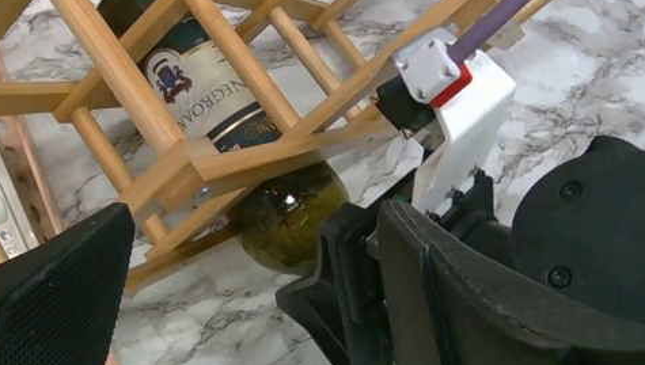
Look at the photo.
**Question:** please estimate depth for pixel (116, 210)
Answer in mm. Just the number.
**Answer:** 134

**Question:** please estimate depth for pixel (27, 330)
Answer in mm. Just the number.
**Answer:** 86

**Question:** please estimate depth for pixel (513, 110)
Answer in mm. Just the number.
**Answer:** 545

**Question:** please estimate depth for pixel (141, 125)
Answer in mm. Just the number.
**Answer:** 204

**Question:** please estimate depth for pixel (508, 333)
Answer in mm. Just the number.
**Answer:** 72

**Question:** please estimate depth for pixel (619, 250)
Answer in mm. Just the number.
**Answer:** 168

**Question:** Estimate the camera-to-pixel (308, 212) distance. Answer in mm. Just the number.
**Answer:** 345

